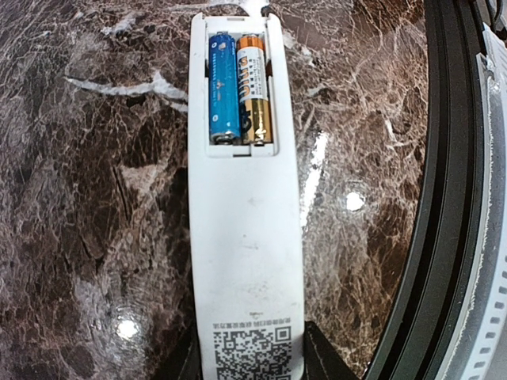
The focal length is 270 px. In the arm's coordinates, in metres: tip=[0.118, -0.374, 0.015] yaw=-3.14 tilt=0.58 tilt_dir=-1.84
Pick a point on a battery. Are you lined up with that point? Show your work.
Battery: pixel (224, 102)
Where the gripper would land: (250, 329)
Offset right in the picture ≈ -0.011 m
Offset up in the picture ≈ 0.082 m
Picture right, in the arm's axes = (cos(yaw), sin(yaw)) = (cos(-3.14), sin(-3.14)) = (-1.000, -0.002)
Picture up, in the arm's axes = (-sin(yaw), cos(yaw)) = (0.002, -1.000)
Move = offset right × picture right + offset up × picture up = -0.011 × (-1.000, -0.002) + 0.082 × (0.002, -1.000) = (0.011, -0.082) m
Target = tip + move = (0.118, -0.374) + (0.011, -0.082) = (0.129, -0.456) m
Length of the move = √(0.011² + (-0.082)²) = 0.083 m
Lined up (within 0.02 m)? 0.083 ≥ 0.02, so no
